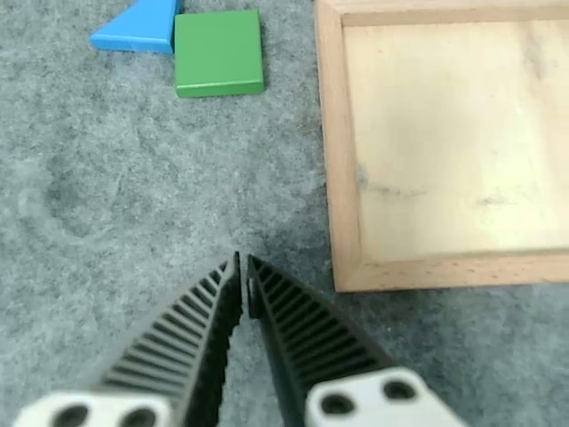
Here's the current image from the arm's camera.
Find the distance between the spot at pixel x=203, y=136 and the camera.
(A) 144mm (B) 1041mm (C) 279mm (D) 539mm
=> A
How far does the camera sit from the wooden tray @ x=332, y=160?
(A) 416mm (B) 737mm (C) 133mm (D) 235mm
=> C
Estimate how far the blue triangle @ x=139, y=22 lies from the wooden tray @ x=332, y=160 in the physical scene.
(A) 157mm (B) 85mm (C) 535mm (D) 290mm
=> B
Can you estimate how far the spot at pixel x=394, y=121 is from the spot at pixel x=203, y=136?
(A) 104mm (B) 45mm (C) 68mm
=> C
